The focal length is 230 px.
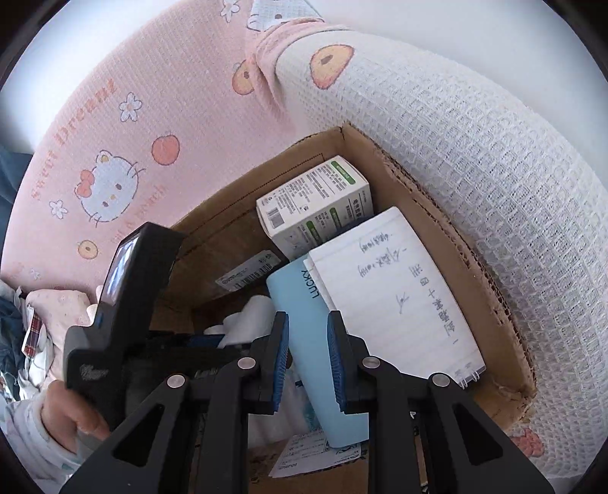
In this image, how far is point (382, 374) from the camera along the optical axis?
0.069 m

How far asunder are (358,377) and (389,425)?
0.084 feet

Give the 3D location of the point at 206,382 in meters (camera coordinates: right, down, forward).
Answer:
(-0.033, 0.044, 0.068)

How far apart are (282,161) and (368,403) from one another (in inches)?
7.44

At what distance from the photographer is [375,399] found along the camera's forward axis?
0.061 metres

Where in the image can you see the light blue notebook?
(304,334)

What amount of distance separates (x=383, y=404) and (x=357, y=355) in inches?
1.17

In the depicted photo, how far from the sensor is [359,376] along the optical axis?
0.073 meters

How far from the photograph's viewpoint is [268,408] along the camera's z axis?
0.211ft

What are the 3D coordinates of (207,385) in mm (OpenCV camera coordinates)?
(-32, 44, 66)

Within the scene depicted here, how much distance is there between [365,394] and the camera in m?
0.066

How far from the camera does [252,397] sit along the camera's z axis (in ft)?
0.212

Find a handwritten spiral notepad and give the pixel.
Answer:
(395, 288)

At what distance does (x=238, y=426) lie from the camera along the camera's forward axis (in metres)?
0.048

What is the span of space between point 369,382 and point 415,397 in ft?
0.057

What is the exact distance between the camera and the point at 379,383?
6.5cm
